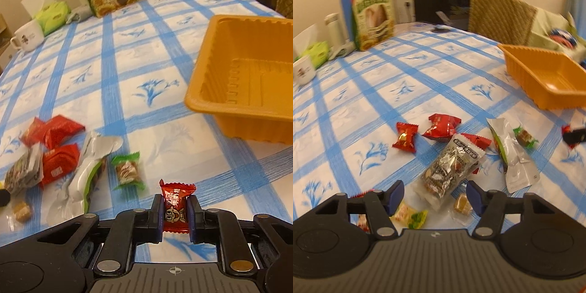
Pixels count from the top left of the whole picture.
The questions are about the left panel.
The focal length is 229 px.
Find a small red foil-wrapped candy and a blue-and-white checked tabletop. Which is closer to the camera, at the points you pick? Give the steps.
Small red foil-wrapped candy: pixel (175, 207), depth ≈ 12.0 cm
Blue-and-white checked tabletop: pixel (121, 81), depth ≈ 33.8 cm
Depths: 12.0 < 33.8
Closer: small red foil-wrapped candy
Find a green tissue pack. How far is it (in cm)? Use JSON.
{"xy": [53, 15], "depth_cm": 61.5}
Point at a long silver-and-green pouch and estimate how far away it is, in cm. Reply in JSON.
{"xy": [87, 178], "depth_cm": 20.6}
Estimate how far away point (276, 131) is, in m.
0.199
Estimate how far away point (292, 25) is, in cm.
26.5
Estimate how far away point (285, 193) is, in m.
0.189
